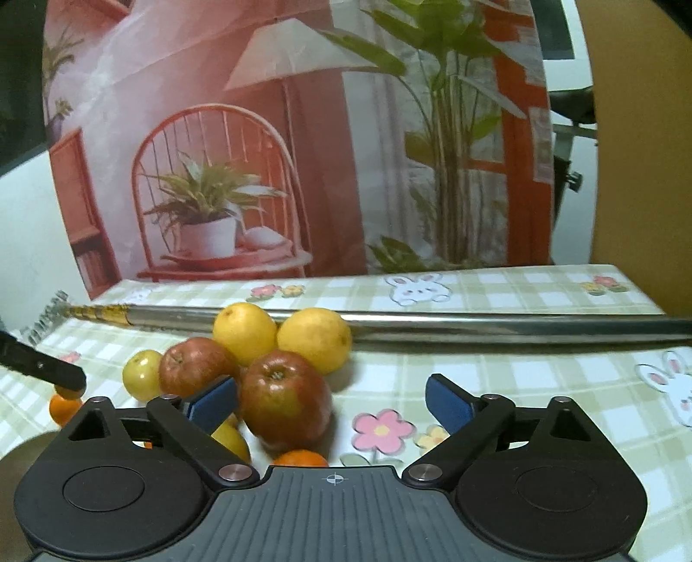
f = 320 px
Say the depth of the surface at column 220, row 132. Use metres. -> Looks like 0.552 metres.
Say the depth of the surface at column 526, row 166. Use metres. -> Looks like 0.491 metres.
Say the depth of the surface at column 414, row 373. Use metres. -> Looks like 0.250 metres.
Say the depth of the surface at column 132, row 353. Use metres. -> Looks like 0.329 metres.
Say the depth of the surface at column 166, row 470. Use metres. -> Looks like 0.052 metres.
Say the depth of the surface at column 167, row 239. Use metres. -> Looks like 0.689 metres.
